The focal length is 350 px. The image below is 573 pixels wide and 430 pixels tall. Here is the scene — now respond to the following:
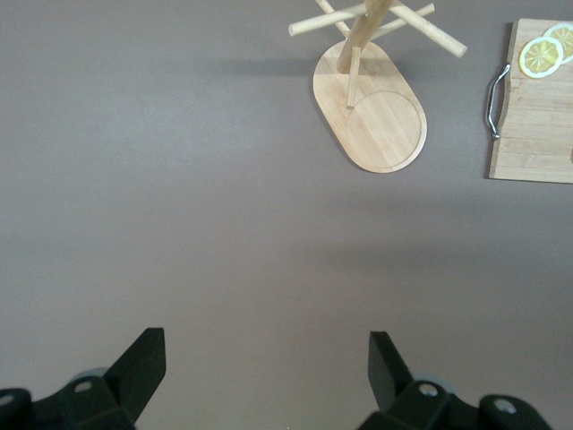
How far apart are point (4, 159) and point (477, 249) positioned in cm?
81.7

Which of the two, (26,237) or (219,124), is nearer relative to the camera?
(219,124)

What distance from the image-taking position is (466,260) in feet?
1.96

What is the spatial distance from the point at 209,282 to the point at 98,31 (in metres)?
0.44

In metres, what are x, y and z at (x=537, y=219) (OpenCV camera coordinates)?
(0.421, 0.000, 0.583)

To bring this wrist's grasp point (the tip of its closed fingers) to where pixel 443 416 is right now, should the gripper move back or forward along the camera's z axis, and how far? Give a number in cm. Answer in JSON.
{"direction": "back", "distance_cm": 6.9}

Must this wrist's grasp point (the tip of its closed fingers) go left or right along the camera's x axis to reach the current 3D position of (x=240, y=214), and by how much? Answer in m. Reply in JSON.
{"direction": "left", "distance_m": 0.073}

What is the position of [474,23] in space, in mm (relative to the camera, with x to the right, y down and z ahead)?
(288, -303, 533)

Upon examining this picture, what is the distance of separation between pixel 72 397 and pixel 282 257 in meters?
0.51

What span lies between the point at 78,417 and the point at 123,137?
56.1 cm

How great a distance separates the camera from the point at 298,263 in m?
0.60

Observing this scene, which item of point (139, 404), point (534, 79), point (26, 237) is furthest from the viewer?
point (26, 237)

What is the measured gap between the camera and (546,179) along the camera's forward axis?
21.90 inches

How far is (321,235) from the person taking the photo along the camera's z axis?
0.59 metres

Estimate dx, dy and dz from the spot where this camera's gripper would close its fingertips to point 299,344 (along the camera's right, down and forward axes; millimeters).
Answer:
(29, 165, 464)

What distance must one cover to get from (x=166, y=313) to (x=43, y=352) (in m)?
0.25

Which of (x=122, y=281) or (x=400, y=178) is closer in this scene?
(x=400, y=178)

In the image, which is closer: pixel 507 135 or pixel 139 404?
pixel 139 404

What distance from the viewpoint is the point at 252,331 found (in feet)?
2.05

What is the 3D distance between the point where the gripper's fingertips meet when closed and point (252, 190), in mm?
435

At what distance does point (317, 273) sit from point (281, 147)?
0.22 m

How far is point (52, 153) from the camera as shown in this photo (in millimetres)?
576

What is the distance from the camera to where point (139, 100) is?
560 mm

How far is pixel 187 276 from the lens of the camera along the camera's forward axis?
2.002 feet

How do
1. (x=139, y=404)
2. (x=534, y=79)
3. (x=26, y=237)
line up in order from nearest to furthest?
(x=139, y=404) → (x=534, y=79) → (x=26, y=237)

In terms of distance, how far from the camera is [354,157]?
56.4 centimetres

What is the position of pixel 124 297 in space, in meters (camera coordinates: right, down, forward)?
(-0.295, 0.142, 0.619)
